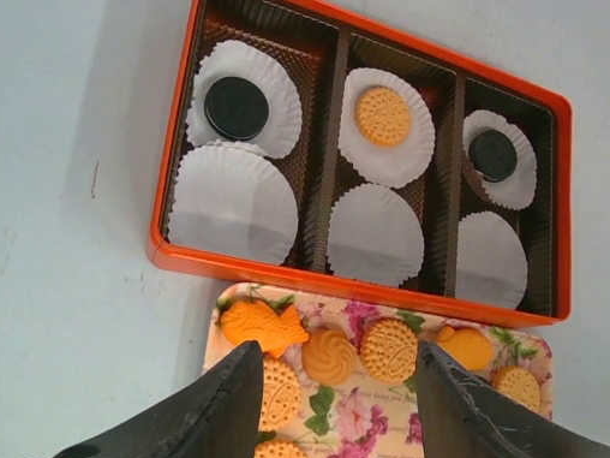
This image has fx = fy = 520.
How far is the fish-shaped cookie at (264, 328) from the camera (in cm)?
37.7
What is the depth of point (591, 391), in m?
0.484
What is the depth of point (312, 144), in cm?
38.5
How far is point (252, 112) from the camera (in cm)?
37.4
